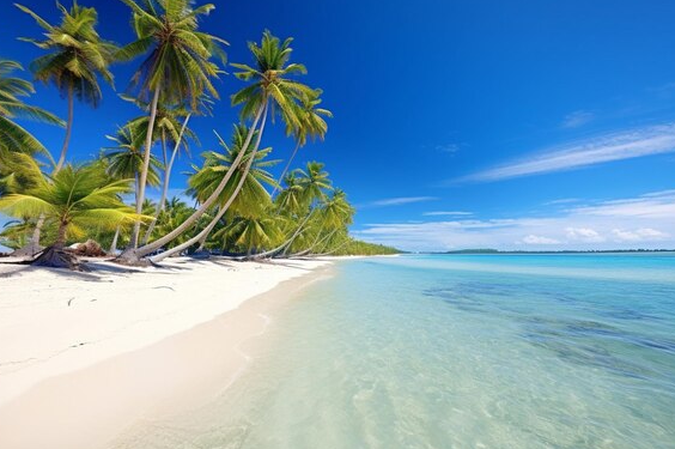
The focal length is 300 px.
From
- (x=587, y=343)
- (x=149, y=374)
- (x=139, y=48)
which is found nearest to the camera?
(x=149, y=374)

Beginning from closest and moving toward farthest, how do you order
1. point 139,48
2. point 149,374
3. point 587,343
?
point 149,374
point 587,343
point 139,48

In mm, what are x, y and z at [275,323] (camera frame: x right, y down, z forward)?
(-1402, 2236, 6773)

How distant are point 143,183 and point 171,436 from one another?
531 inches

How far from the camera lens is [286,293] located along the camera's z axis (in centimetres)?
1148

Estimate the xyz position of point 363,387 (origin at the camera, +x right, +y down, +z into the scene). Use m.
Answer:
(0.32, 2.03, 3.78)

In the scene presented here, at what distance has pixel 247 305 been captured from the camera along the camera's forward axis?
8.68 meters

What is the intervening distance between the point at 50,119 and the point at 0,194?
12.8 metres

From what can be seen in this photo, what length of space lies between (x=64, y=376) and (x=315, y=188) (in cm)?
3054

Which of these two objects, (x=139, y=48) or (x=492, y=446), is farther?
(x=139, y=48)

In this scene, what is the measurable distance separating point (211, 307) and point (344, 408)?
226 inches

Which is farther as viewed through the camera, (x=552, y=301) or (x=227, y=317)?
(x=552, y=301)

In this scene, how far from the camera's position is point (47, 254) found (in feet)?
31.3

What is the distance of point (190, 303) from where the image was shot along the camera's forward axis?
305 inches

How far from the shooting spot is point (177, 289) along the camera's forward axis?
9.25 metres

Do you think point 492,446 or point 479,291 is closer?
point 492,446

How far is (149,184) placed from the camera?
2214 cm

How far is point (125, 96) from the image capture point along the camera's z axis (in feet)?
49.5

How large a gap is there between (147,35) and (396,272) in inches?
937

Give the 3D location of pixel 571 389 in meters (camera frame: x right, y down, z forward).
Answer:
(2.99, 2.10, 3.86)

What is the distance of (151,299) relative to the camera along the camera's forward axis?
290 inches

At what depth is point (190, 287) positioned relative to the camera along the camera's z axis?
9804 millimetres

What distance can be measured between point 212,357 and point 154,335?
1.43 metres
